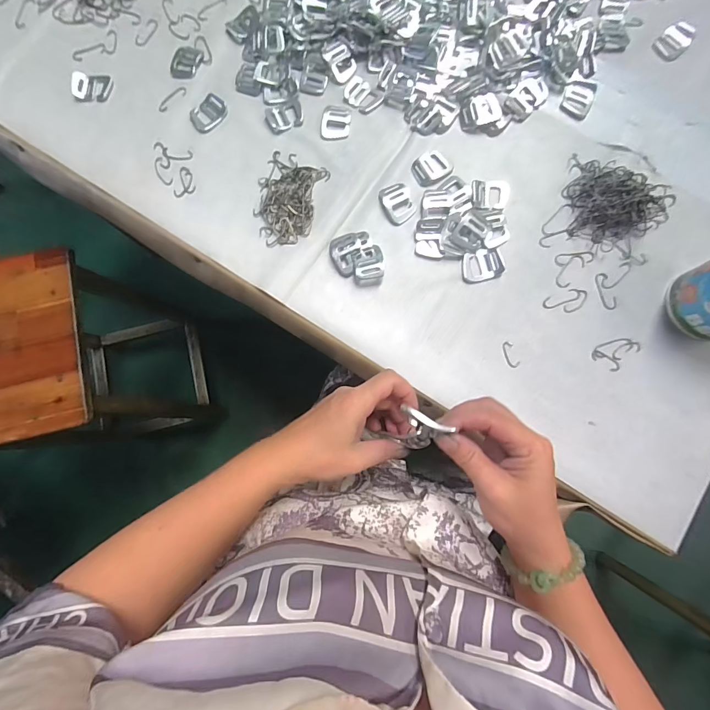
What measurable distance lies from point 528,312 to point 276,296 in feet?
0.920

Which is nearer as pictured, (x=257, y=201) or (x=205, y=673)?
(x=205, y=673)

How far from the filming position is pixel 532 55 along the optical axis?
0.450m

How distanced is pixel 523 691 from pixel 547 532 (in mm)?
108

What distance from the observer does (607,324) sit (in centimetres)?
41.8

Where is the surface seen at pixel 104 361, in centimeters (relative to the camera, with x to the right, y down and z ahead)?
(-72.7, 1.4, 110.2)

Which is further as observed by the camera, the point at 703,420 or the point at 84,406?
the point at 84,406

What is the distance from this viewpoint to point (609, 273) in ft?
1.392

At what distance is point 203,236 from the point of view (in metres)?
0.438

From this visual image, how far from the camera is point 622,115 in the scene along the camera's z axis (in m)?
0.447

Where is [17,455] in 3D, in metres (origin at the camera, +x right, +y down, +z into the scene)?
(-1.013, 0.297, 1.154)

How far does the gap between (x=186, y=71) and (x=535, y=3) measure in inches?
17.55

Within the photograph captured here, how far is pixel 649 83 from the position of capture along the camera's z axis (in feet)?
1.483

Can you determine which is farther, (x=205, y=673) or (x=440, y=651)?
(x=440, y=651)

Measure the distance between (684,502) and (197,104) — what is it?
2.309ft

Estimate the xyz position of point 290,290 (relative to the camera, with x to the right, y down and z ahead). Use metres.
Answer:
(-0.073, -0.074, 0.424)

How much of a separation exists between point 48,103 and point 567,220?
25.39 inches

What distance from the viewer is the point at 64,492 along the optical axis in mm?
1141

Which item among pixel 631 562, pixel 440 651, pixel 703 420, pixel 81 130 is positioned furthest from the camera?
pixel 631 562

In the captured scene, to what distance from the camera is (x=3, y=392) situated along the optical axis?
0.592 metres

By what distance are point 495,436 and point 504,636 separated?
11.7cm

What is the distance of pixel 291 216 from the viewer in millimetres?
434

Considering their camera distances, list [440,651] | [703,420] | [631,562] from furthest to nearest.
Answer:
[631,562] → [703,420] → [440,651]
